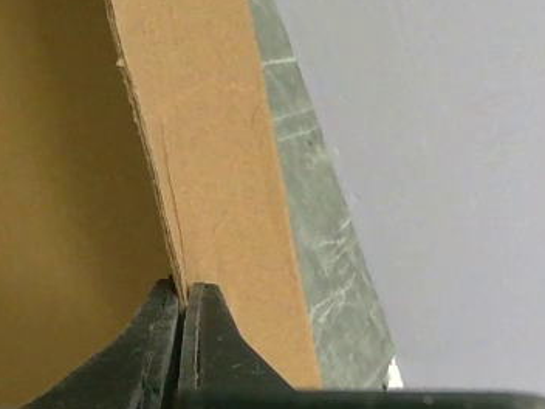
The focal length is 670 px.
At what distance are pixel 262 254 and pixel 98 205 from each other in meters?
0.066

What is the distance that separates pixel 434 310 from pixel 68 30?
0.544 metres

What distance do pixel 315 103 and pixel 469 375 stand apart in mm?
323

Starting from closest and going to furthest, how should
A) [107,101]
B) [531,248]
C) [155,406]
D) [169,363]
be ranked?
[155,406] → [169,363] → [107,101] → [531,248]

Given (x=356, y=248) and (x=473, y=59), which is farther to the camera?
(x=356, y=248)

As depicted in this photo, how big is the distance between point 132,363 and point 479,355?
25.12 inches

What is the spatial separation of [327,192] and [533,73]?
0.628 feet

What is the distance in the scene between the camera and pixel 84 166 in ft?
0.667

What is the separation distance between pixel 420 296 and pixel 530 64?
251mm

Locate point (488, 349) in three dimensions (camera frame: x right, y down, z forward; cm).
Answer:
(20.8, 14.1, 67.0)

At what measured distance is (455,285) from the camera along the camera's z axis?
25.39 inches

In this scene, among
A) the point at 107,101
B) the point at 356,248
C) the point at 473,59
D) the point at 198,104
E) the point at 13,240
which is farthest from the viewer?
the point at 356,248

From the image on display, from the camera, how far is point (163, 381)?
0.299ft

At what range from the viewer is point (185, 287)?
132 millimetres

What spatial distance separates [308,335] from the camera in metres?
0.179

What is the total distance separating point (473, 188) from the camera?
587mm

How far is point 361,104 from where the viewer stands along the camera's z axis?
0.586 meters

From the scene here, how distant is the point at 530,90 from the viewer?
526 mm

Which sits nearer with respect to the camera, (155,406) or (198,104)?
(155,406)

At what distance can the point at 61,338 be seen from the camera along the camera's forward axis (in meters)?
0.218

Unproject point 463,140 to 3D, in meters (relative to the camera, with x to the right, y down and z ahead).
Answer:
(0.156, -0.053, 0.568)

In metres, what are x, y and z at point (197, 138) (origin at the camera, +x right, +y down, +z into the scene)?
(-0.017, -0.014, 0.148)

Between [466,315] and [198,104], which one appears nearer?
[198,104]
